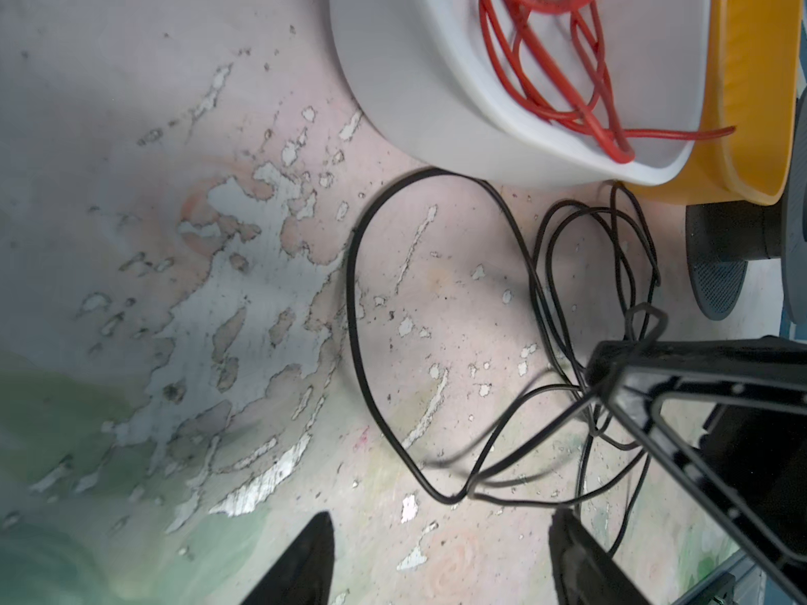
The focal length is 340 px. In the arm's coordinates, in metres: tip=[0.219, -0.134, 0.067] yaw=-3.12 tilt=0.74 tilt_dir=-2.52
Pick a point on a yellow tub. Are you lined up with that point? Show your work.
Yellow tub: pixel (741, 29)
Going straight down, the gripper lands at: (349, 451)
Gap right in the picture ≈ 0.311 m
Gap up in the picture ≈ 0.255 m
Picture right, in the arm's axes = (cos(yaw), sin(yaw)) = (cos(-3.12), sin(-3.12)) = (-1.000, -0.022)
Picture up, in the arm's axes = (-sin(yaw), cos(yaw)) = (0.022, -1.000)
Move = gap right * picture right + gap up * picture up = 0.311 * (-1.000, -0.022) + 0.255 * (0.022, -1.000) = (-0.305, -0.262) m
Target = tip + move = (0.219, -0.134) + (-0.305, -0.262) = (-0.086, -0.396) m
Distance to move = sqrt((-0.305)^2 + (-0.262)^2) = 0.402 m
Lined up (within 0.02 m)? 0.402 >= 0.02, so no
